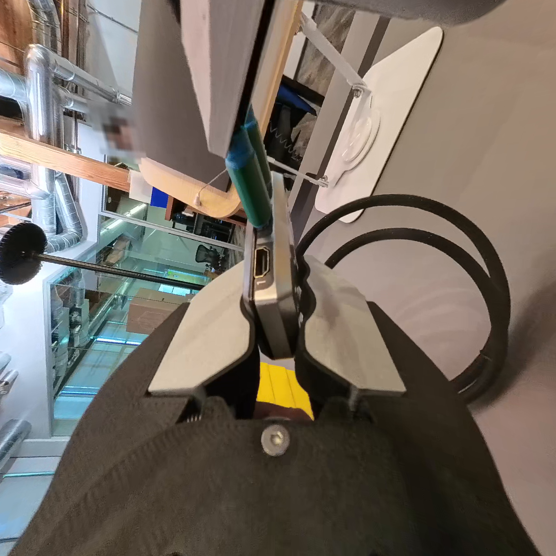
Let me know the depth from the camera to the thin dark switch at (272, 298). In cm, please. 7.7 cm
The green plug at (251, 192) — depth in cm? 8.3 cm
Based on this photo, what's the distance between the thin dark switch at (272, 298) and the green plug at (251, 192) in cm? 3.8 cm
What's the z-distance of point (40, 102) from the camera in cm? 213.8 cm
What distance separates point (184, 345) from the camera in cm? 7.4 cm
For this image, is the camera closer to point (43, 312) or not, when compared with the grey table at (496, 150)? no
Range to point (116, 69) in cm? 332.9 cm
